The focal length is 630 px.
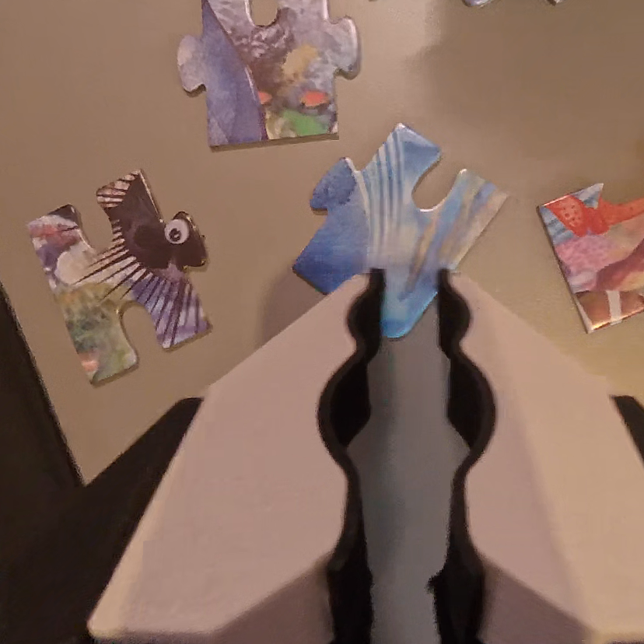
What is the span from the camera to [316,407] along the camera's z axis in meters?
0.092

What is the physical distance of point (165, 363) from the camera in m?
0.169

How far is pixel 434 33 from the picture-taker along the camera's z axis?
0.532 ft

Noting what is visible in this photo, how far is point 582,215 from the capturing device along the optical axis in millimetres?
147

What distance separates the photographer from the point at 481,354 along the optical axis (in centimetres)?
10.1

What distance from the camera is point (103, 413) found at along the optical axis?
0.558 feet

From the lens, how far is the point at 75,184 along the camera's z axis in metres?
0.179

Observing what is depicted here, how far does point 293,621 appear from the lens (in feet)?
0.224

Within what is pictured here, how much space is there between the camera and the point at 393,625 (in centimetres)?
14.7
